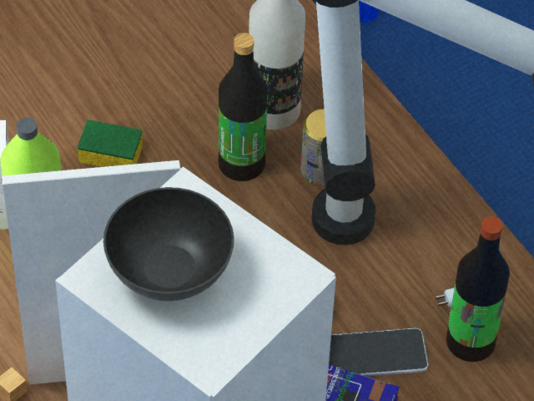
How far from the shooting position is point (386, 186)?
11.040 feet

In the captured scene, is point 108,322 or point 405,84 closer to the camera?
point 108,322

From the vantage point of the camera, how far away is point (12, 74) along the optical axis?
11.445 ft

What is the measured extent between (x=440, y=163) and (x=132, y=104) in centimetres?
51.9

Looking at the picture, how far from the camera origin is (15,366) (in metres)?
3.148

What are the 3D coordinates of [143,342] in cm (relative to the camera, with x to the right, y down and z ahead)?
(-15.3, 17.5, 258.5)

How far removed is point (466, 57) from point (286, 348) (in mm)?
1803

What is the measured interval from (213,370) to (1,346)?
69.3 centimetres

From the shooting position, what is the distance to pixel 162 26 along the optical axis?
3.559 meters

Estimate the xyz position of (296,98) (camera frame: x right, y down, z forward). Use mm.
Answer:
(48, -165, 3395)

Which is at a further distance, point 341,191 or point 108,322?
point 341,191

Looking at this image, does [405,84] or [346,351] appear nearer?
[346,351]

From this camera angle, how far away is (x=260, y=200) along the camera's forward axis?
3.344 meters

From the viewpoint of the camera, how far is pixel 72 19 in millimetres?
3564

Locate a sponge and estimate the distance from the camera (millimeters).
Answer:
[109, 144], 3353 millimeters

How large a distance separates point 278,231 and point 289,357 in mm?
647

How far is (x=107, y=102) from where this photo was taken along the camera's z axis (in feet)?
11.343

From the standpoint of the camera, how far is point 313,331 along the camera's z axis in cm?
269.4
